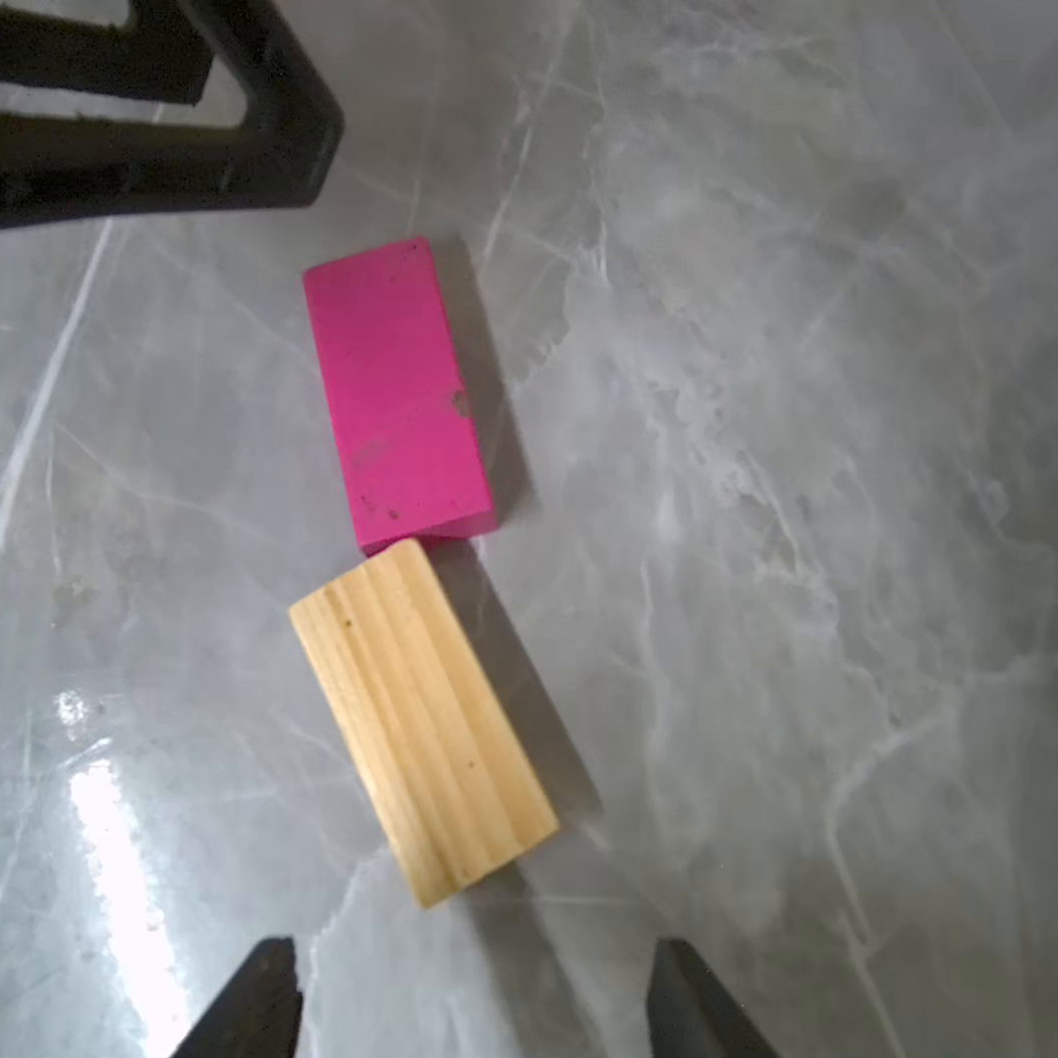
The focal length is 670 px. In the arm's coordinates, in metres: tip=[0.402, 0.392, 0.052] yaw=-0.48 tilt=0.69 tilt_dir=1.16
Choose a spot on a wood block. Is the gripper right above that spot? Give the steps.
Wood block: at (464, 810)
Where the gripper would land: (489, 917)
Error right in the picture ≈ -0.005 m
Error up in the picture ≈ 0.020 m
Picture right, in the arm's axes = (cos(yaw), sin(yaw)) = (cos(-0.48), sin(-0.48)) = (0.887, -0.462)
Picture up, in the arm's axes = (-sin(yaw), cos(yaw)) = (0.462, 0.887)
Move = error right × picture right + error up × picture up = -0.005 × (0.887, -0.462) + 0.020 × (0.462, 0.887) = (0.005, 0.020) m
Target = tip + move = (0.402, 0.392) + (0.005, 0.020) = (0.407, 0.412) m
Distance to move = √(0.005² + 0.020²) = 0.021 m
Lined up (within 0.02 m)? 0.021 ≥ 0.02, so no
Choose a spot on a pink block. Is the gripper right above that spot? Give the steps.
Pink block: at (384, 341)
Where the gripper would land: (489, 917)
Error right in the picture ≈ -0.022 m
Error up in the picture ≈ 0.107 m
Picture right, in the arm's axes = (cos(yaw), sin(yaw)) = (cos(-0.48), sin(-0.48)) = (0.887, -0.462)
Picture up, in the arm's axes = (-sin(yaw), cos(yaw)) = (0.462, 0.887)
Move = error right × picture right + error up × picture up = -0.022 × (0.887, -0.462) + 0.107 × (0.462, 0.887) = (0.030, 0.105) m
Target = tip + move = (0.402, 0.392) + (0.030, 0.105) = (0.432, 0.497) m
Distance to move = √(0.030² + 0.105²) = 0.109 m
Lined up (within 0.02 m)? 0.109 ≥ 0.02, so no
